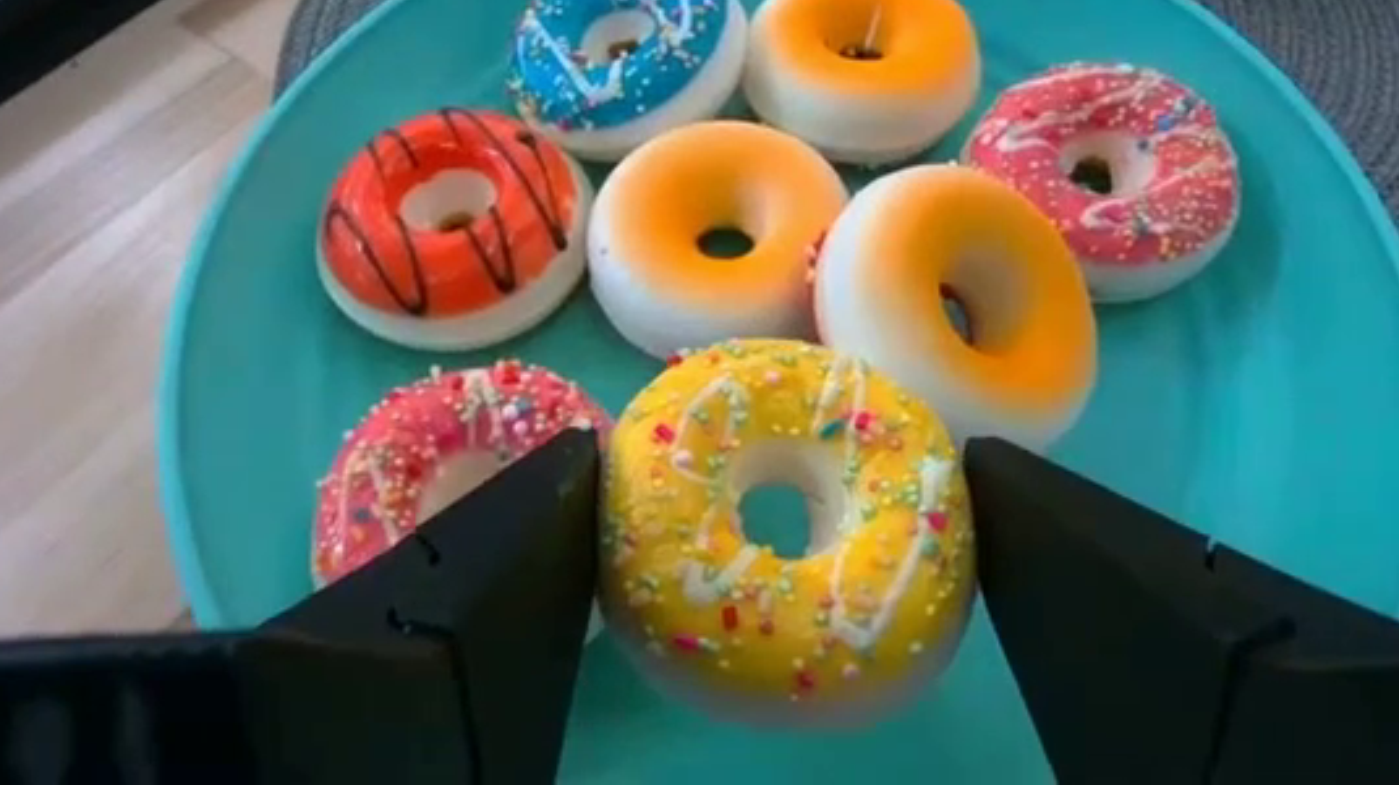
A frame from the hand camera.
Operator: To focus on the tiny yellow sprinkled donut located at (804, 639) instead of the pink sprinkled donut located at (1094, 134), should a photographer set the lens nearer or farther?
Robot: Nearer.
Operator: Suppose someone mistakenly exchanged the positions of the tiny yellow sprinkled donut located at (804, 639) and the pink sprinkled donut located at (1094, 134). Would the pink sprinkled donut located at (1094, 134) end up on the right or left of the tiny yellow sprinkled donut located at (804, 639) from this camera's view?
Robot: Left.
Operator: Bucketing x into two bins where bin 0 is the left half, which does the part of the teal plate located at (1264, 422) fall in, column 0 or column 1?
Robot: Column 1.
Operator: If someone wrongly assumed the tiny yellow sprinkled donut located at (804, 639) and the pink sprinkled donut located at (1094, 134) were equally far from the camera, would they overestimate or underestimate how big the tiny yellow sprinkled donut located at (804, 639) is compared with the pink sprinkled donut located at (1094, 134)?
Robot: Overestimate.
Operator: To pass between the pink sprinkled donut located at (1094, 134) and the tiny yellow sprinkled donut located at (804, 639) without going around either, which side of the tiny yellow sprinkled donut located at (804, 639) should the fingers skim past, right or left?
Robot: Right.
